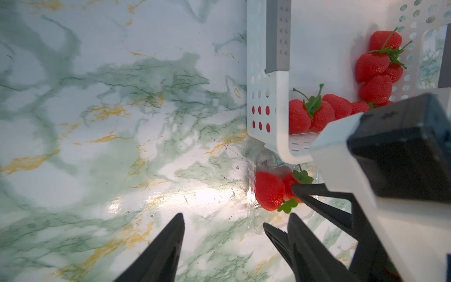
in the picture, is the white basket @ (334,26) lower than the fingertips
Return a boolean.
False.
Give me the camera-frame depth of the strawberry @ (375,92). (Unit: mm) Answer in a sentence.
It's about 244 mm away.
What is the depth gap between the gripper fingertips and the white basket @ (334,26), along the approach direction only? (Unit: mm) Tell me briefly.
The white basket: 207 mm.
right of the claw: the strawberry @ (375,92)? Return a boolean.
true
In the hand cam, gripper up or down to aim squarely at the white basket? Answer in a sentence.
Go up to aim at the white basket.
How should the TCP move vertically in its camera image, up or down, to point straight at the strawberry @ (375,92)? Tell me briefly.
In the picture, up.
